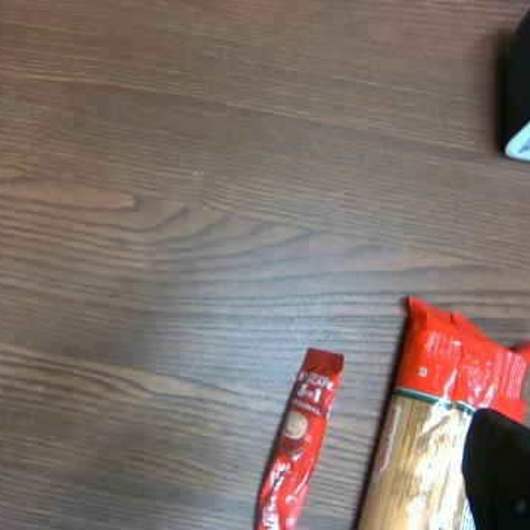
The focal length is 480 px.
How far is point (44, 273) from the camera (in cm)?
33.8
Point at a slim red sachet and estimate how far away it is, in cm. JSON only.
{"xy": [283, 493], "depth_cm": 30.5}
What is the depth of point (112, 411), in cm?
32.0
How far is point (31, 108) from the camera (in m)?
0.365
